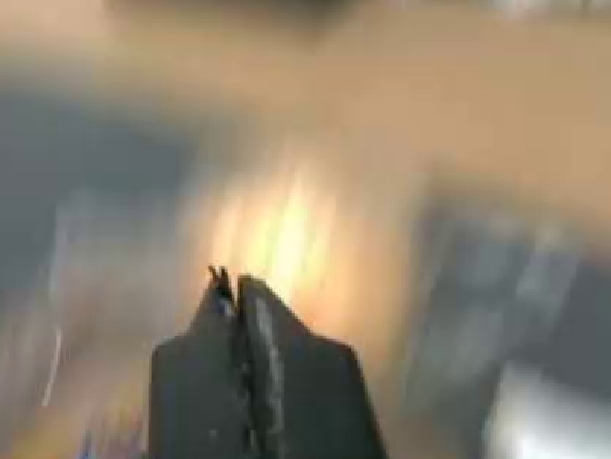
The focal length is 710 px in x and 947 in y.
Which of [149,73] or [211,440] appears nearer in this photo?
[211,440]

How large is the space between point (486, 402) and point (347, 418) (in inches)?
5.97

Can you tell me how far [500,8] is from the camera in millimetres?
527

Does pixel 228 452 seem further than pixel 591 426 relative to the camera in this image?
No

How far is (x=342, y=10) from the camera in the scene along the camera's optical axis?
20.81 inches

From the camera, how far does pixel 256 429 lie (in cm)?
11.2

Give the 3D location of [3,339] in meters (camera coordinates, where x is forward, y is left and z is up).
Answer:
(0.268, 0.120, -0.032)

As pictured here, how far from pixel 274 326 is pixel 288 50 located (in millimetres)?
365

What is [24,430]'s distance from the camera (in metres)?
0.236

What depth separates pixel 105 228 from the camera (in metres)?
0.326

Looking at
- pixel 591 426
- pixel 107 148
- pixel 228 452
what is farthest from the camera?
pixel 107 148

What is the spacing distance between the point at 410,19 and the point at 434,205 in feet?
0.640

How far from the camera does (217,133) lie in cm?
39.7

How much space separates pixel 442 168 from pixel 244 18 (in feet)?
0.672

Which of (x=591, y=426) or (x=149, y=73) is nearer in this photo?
(x=591, y=426)

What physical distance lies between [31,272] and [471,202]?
0.665 ft

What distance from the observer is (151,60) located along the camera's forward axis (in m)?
0.468

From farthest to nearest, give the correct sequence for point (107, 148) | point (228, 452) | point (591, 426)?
point (107, 148)
point (591, 426)
point (228, 452)

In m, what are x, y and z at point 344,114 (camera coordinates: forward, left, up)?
(0.418, -0.019, 0.048)

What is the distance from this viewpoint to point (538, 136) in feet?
1.300

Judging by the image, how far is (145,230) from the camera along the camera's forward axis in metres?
0.326

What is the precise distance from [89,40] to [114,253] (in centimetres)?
22.4

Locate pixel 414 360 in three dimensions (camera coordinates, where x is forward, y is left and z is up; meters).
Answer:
(0.266, -0.038, -0.036)
